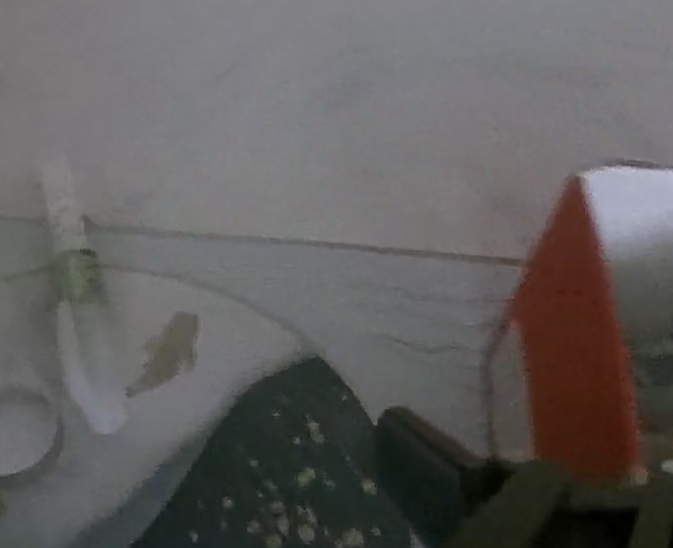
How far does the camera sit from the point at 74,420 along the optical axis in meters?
0.269

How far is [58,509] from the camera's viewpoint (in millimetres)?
248

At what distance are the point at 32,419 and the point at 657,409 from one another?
8.84 inches

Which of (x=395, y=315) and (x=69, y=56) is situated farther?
(x=69, y=56)

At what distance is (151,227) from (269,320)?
69mm

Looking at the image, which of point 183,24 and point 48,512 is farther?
point 183,24

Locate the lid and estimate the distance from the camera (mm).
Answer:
(22, 429), 263 mm

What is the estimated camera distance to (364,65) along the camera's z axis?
40.2 cm

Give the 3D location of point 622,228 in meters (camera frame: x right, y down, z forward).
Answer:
(0.094, -0.014, 0.234)

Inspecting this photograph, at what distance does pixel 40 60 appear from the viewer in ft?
1.251

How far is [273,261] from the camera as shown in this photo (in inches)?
12.67

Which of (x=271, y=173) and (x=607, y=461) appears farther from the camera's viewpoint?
(x=271, y=173)

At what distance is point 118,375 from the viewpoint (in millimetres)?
279

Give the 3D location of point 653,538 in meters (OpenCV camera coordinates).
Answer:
(0.037, 0.029, 0.077)

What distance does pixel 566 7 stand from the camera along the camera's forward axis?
0.459m

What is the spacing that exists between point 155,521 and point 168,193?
0.152 m

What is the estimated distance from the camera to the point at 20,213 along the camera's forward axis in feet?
1.055

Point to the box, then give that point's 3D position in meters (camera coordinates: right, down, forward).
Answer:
[580, 330], at (0.070, 0.016, 0.206)

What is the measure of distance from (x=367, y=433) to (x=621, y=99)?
25.8 cm
